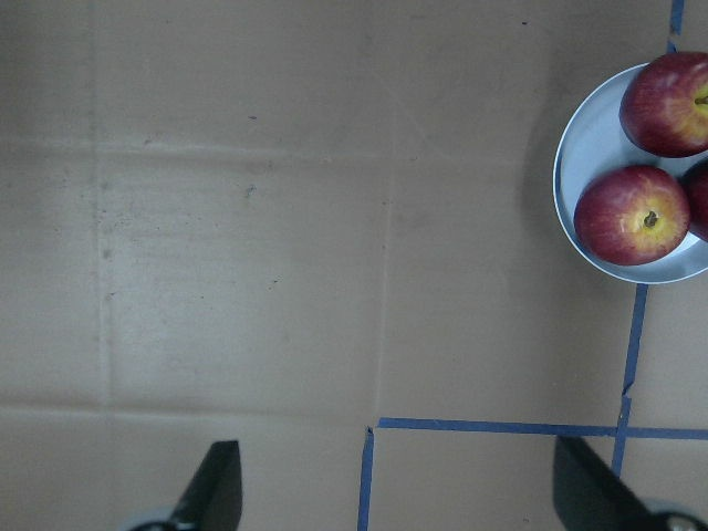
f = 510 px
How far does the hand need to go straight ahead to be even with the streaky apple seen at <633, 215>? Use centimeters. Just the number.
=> 22.9
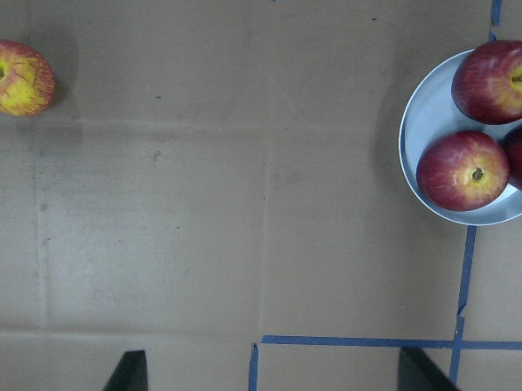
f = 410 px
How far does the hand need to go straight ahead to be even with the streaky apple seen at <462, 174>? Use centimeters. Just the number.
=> 23.1
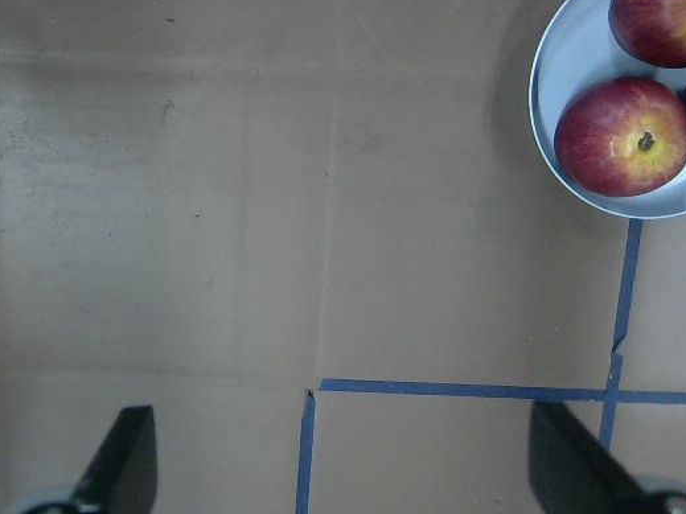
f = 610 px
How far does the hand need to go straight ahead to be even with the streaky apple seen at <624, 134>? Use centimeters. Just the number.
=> 22.9
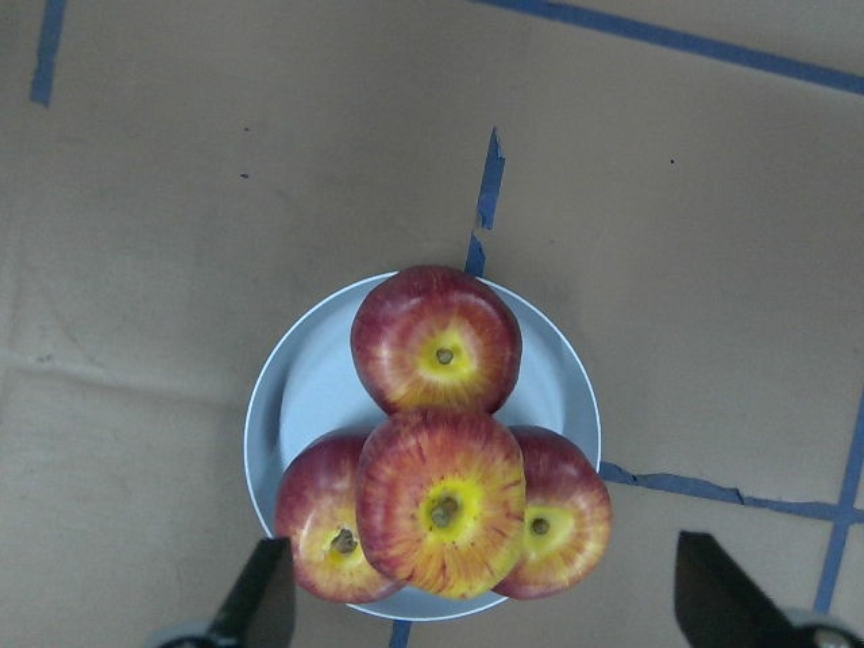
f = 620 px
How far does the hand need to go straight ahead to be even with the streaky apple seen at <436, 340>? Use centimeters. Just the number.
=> 10.8
